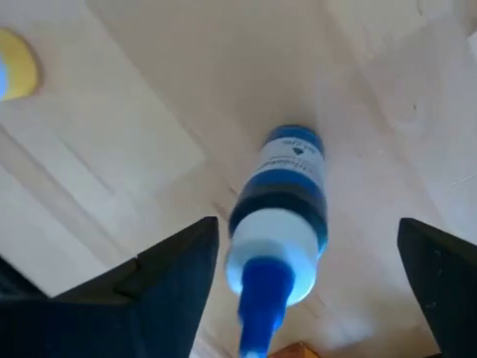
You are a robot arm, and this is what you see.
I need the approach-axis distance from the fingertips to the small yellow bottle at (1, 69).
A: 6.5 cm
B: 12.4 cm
A
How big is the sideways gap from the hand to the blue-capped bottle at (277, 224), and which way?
1.2 cm left.
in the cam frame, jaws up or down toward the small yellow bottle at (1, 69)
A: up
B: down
A
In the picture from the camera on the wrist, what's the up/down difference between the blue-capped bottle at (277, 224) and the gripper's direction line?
1.0 cm up.
